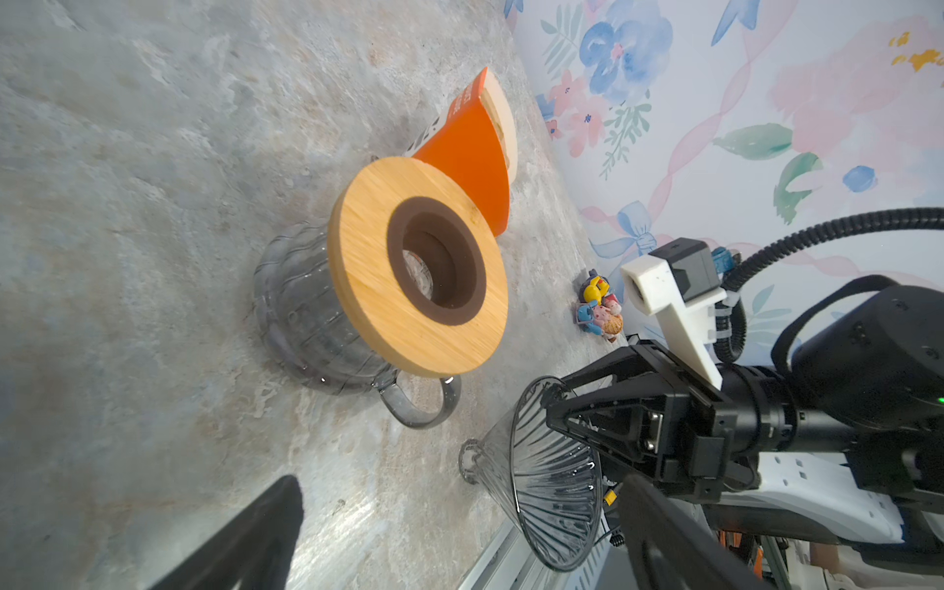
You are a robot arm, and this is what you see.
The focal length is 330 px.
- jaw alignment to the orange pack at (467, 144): 0.005 m to the right, 0.076 m up
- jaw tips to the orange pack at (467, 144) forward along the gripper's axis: 0.186 m
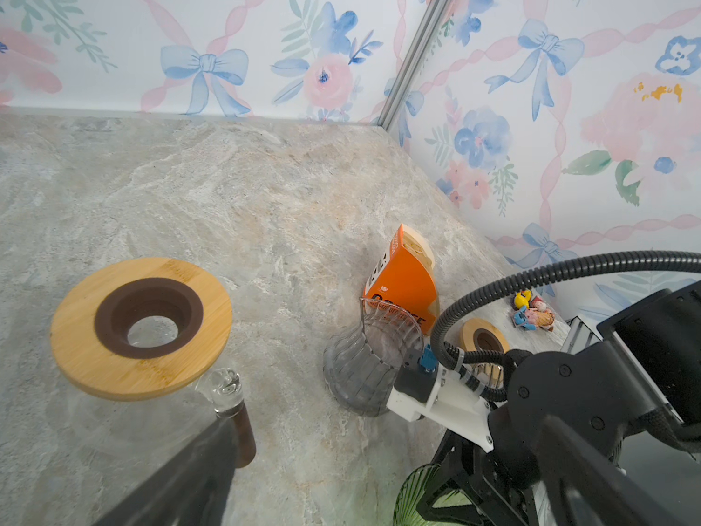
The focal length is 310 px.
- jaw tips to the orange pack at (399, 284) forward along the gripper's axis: 0.315 m
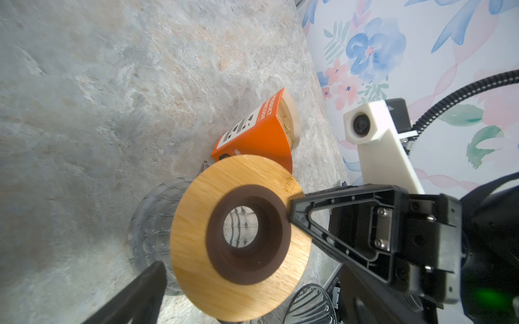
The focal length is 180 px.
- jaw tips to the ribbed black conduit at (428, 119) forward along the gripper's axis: 0.108 m
